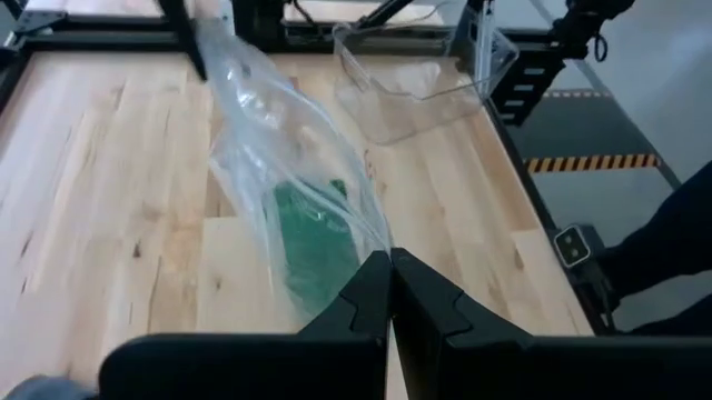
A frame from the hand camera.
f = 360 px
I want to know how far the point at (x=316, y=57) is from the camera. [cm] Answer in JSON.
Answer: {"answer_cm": 63.8}
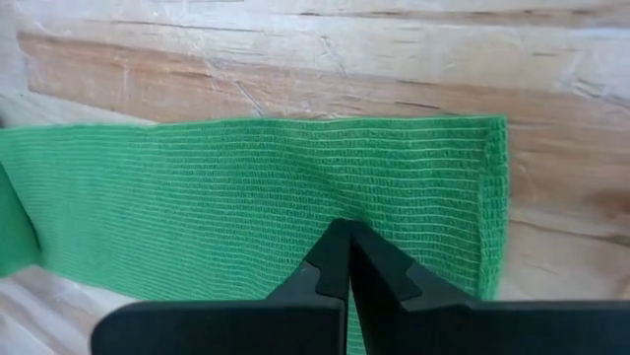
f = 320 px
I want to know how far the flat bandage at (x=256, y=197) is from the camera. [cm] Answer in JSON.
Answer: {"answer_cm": 11.4}
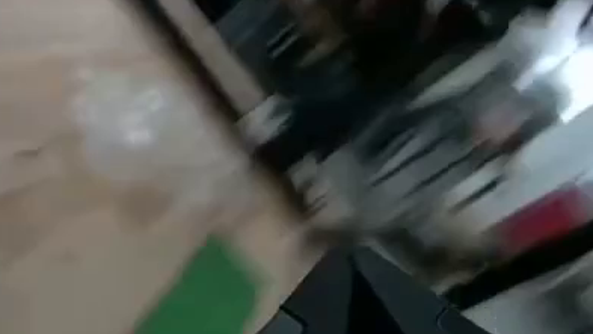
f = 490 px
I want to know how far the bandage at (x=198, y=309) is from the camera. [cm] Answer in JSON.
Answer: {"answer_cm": 46.1}
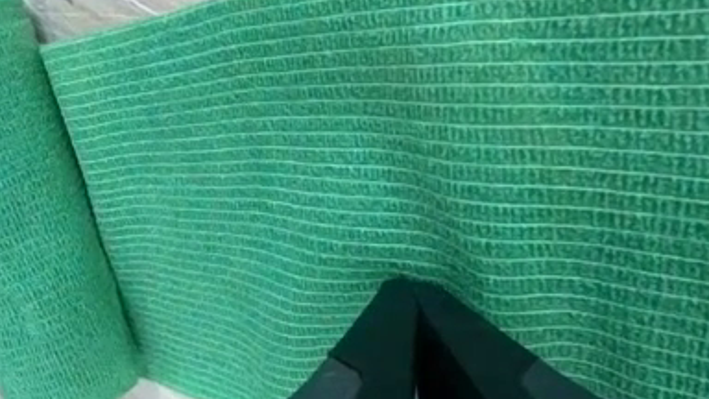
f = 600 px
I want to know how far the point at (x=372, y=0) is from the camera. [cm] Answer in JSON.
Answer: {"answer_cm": 8.2}
